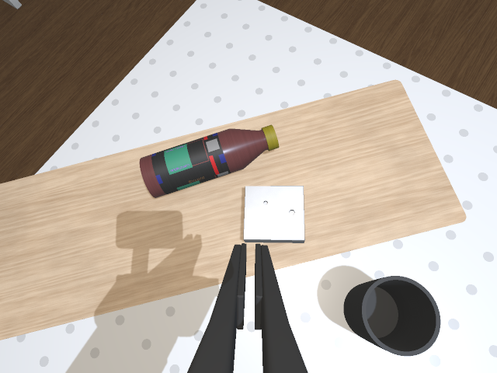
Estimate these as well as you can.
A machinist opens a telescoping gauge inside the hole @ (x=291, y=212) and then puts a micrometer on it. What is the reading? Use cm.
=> 0.7
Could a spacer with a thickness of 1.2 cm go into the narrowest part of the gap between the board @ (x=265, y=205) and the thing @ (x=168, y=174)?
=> Yes
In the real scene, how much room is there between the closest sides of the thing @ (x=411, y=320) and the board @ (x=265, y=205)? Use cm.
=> 7.1
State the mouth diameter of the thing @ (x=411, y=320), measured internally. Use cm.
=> 5.4
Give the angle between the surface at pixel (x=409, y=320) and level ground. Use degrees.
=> 89
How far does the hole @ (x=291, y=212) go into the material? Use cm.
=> 0.4
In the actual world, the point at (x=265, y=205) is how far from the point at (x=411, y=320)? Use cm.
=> 18.6
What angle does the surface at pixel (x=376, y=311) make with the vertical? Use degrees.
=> 90
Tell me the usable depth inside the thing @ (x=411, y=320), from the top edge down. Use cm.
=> 9.0
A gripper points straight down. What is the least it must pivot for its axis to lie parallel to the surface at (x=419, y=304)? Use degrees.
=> 0
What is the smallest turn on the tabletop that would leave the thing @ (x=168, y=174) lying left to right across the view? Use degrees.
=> 17
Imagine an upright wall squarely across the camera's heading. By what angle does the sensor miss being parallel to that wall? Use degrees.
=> 70
